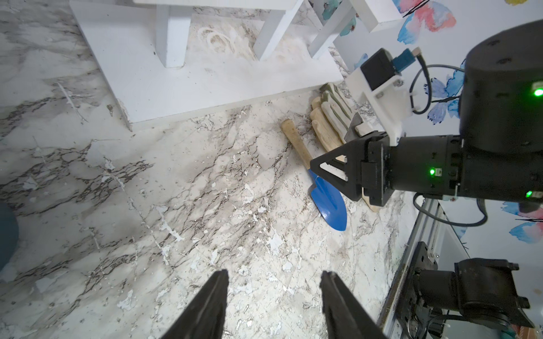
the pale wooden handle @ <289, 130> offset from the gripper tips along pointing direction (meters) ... 0.264
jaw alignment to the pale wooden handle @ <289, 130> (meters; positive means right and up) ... 0.027, 0.001
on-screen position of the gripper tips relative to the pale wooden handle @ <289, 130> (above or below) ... below
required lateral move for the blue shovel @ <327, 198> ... right
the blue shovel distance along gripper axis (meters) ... 0.220
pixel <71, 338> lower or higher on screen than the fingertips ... lower
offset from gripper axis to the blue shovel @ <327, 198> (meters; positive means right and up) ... 0.094, -0.103
